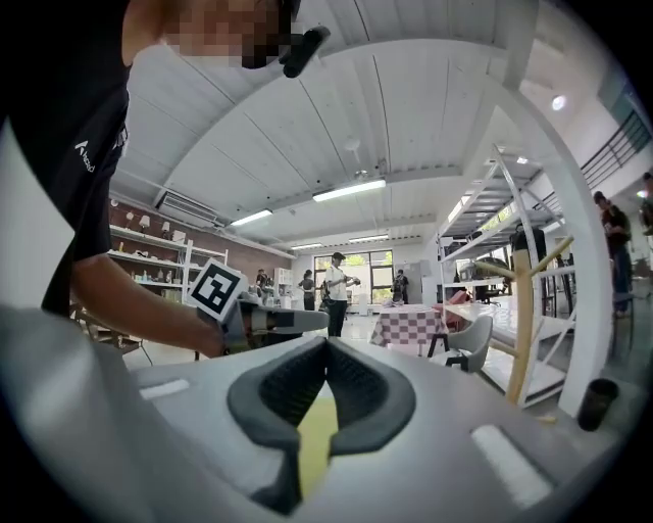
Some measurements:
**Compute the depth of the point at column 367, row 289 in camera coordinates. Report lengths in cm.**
I'd estimate 567.1 centimeters.

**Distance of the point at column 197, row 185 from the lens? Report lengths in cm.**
It's roughly 248.9 centimeters from the lens.

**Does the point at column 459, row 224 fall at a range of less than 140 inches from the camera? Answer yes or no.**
yes

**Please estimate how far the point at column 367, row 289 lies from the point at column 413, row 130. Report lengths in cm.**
Roughly 502.4 centimeters.

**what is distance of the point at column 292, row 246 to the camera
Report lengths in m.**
5.806 meters from the camera.

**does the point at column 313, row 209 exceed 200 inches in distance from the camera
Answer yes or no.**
no

